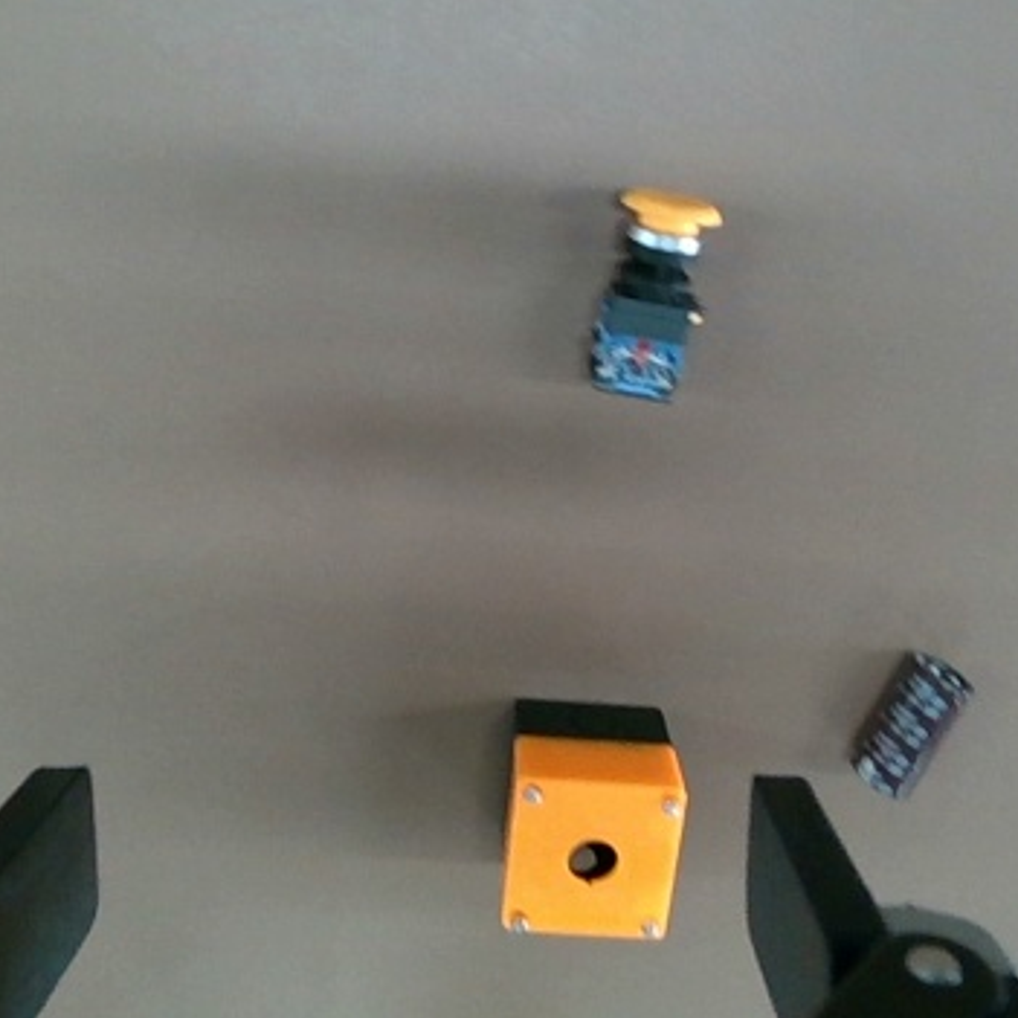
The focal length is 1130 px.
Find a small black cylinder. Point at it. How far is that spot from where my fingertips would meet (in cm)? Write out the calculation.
Where the fingertips would meet: at (432, 804), depth ≈ 16.4 cm
Small black cylinder: at (912, 723), depth ≈ 50.9 cm
Forward = object depth - fingertip depth = 50.9 - 16.4 = 34.5 cm
Right of the fingertips ≈ 19.5 cm
Down from the fingertips ≈ 8.9 cm
Distance = √(forward² + right² + down²) = √(34.5² + 19.5² + 8.9²) = 40.6 cm
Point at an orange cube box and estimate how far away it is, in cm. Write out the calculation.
Pixel: (593, 825)
Edge pixels: (589, 935), (603, 706)
Apparent size = √((603 - 589)² + (935 - 706)²) = 229 px
True size ≈ 9.8 cm
Distance = focal length · true size / apparent size = 1130 · 9.8 / 229 = 48.4 cm
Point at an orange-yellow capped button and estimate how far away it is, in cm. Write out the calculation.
Pixel: (659, 294)
Edge pixels: (632, 396), (672, 197)
Apparent size = √((672 - 632)² + (396 - 197)²) = 203 px
True size ≈ 8.1 cm
Distance = focal length · true size / apparent size = 1130 · 8.1 / 203 = 45.1 cm
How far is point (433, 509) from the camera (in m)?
0.50
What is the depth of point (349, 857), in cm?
55.2
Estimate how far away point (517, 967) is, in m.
0.57
